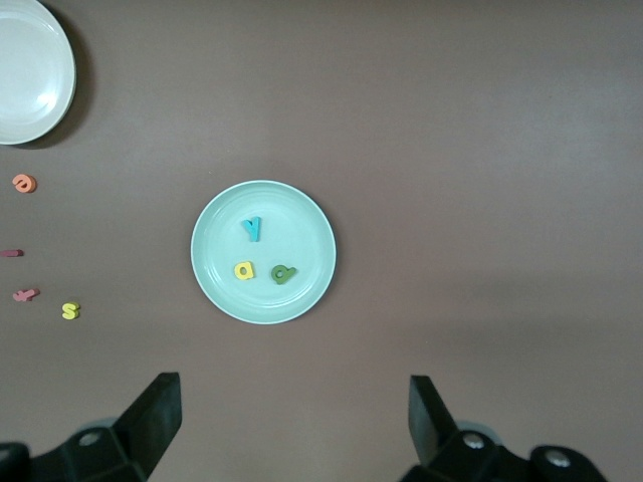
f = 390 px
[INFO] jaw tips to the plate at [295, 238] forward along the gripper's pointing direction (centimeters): 38.7
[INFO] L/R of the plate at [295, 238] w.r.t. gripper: left
